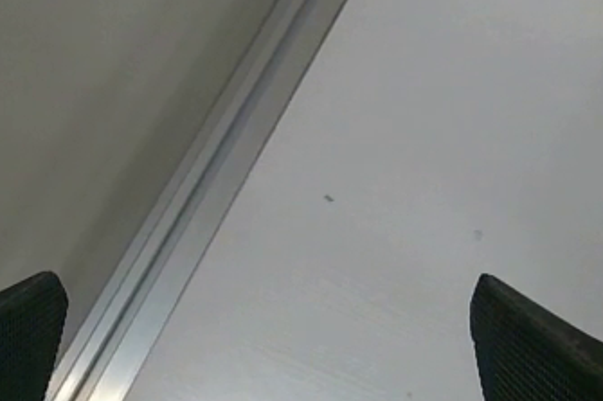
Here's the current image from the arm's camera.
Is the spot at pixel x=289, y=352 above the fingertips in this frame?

no

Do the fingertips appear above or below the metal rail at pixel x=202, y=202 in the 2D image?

below

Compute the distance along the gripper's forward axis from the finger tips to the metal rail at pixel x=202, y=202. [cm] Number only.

22.5

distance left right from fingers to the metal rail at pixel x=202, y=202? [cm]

left: 5.6

